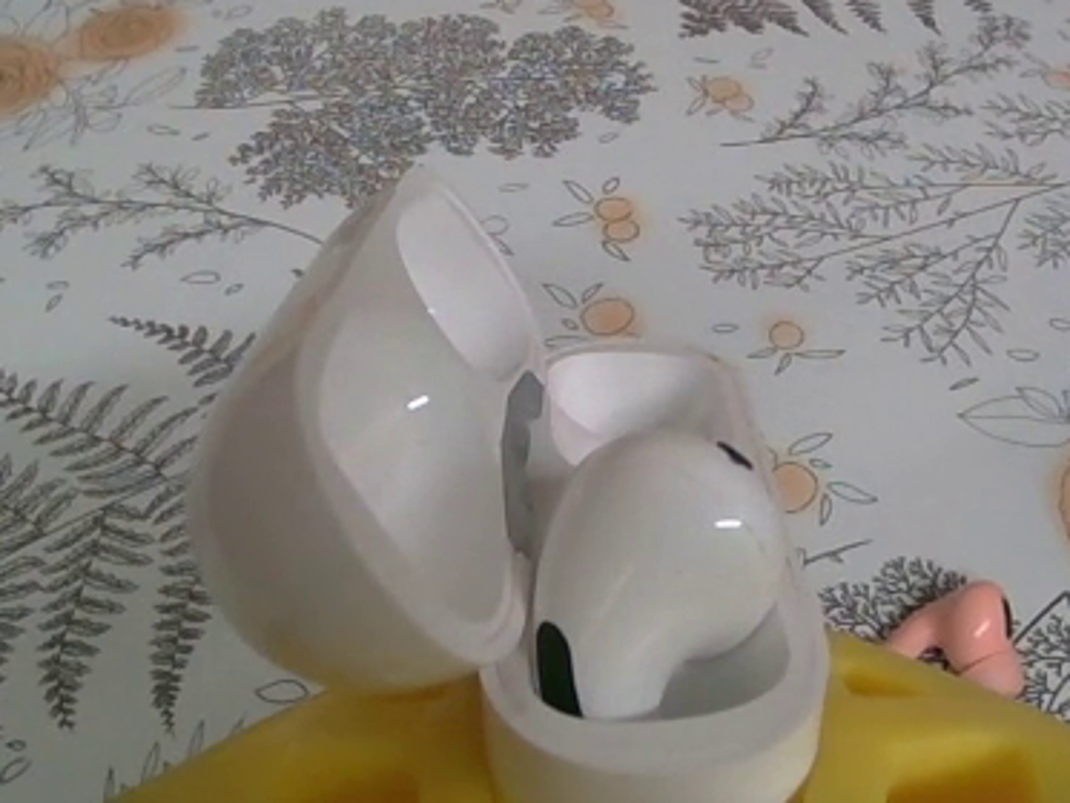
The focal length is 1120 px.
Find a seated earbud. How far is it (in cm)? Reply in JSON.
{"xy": [661, 566], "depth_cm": 6.5}
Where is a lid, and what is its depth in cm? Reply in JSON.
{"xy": [348, 497], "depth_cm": 5.9}
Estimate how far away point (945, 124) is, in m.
0.327
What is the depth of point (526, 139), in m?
0.314
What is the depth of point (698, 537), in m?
0.065
